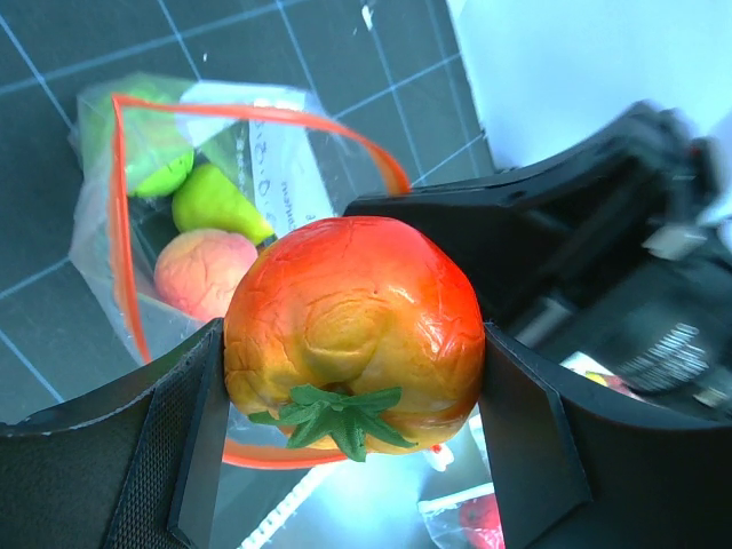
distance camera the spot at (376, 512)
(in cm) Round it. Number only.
54
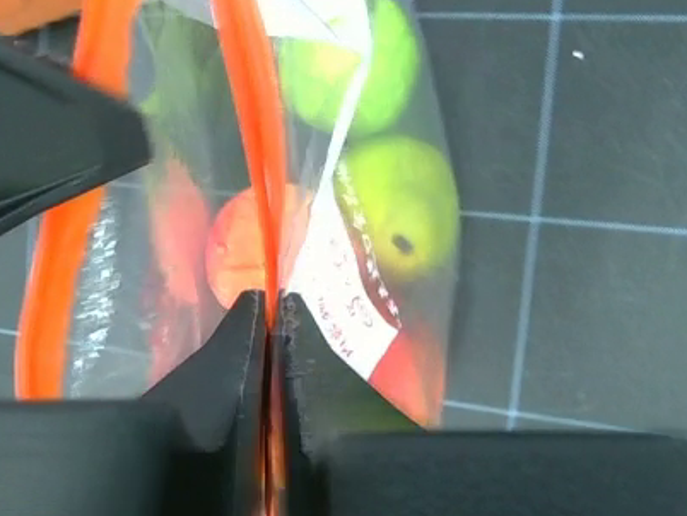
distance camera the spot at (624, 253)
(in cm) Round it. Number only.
37
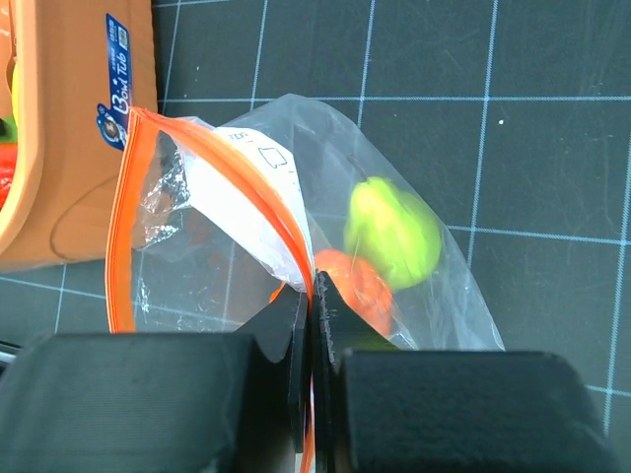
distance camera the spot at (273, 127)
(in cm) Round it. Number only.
37
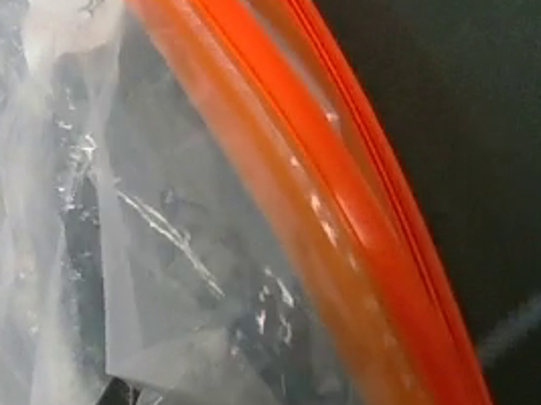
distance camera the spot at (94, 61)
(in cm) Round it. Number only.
17
